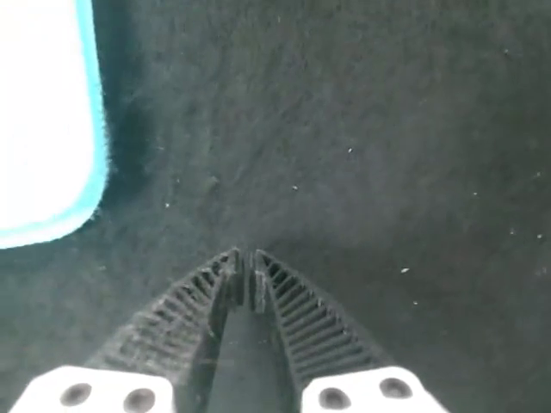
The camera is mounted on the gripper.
(1) From this vantage point, how far off is the surface at (359, 15)?
Solution: 5.7 inches
(2) distance camera the surface at (44, 70)
Solution: 5.7 inches
(3) From the camera, how far is the surface at (455, 290)?
Solution: 5.5 inches
(4) How far is the surface at (465, 202) from me, looking through this camera?
Solution: 5.6 inches
(5) Checking: how far is the surface at (437, 131) from my camera right now?
Solution: 5.6 inches
(6) What's the distance to the surface at (25, 57) from the camera position?
Solution: 5.7 inches
(7) At what distance from the camera does the surface at (291, 141) appear?
Solution: 5.6 inches
